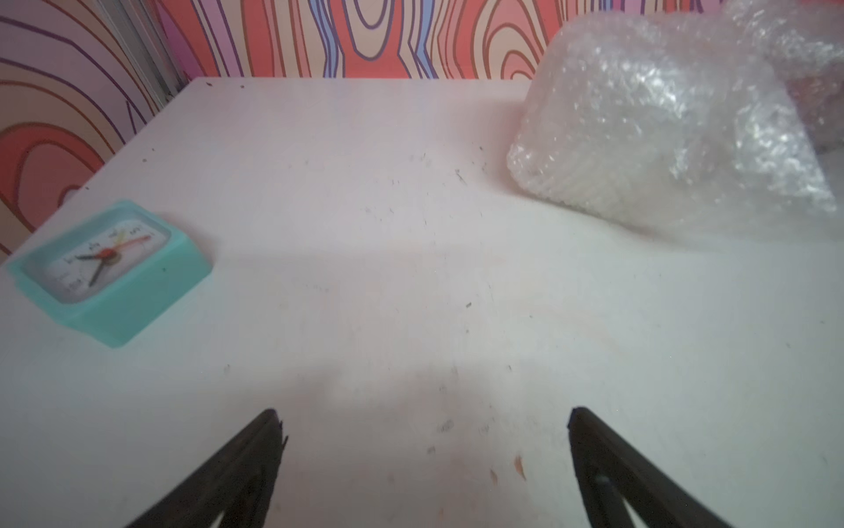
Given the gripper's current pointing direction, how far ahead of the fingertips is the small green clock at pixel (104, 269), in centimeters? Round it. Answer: 7cm
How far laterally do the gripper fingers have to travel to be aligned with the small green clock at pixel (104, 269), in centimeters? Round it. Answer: Left 17cm
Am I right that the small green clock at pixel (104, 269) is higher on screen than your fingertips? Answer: Yes
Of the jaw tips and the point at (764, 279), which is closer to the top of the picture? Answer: The point at (764, 279)
